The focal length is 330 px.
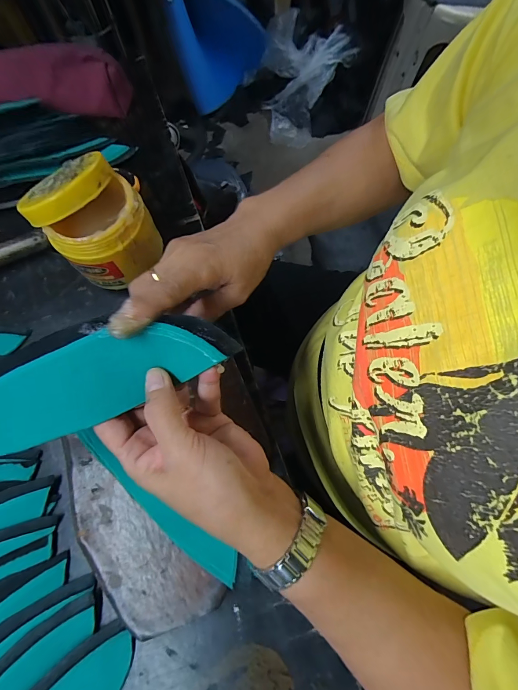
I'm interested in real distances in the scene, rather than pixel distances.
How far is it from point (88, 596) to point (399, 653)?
237 mm

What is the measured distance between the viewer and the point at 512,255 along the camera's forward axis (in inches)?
6.25

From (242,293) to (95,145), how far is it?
0.340m

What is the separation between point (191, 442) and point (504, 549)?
0.531ft

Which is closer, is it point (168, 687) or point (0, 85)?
point (168, 687)

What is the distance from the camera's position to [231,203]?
3.252 feet

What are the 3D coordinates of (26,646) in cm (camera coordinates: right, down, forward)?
(-18.0, 23.3, 25.7)

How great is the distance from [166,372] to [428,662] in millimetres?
236

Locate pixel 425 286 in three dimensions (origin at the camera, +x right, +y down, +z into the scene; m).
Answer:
(0.100, -0.035, 0.199)

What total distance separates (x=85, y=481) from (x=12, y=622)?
113 millimetres

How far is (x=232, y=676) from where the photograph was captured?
0.255 metres

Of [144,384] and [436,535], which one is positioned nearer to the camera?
[436,535]

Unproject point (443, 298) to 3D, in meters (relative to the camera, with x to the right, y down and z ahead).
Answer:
(0.105, -0.026, 0.189)

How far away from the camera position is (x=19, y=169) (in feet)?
1.391

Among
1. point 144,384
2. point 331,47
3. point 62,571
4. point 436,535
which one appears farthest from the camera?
point 331,47

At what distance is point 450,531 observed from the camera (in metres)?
0.174

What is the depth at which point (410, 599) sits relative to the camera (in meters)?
0.215

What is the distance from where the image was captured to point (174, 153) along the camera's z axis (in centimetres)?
45.2

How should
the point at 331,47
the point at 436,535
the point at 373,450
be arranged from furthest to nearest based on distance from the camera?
the point at 331,47 > the point at 373,450 > the point at 436,535

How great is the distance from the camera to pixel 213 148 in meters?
1.436

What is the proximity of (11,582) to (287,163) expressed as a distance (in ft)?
4.875

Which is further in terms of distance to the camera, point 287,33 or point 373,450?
point 287,33

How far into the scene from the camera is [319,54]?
1.280 m
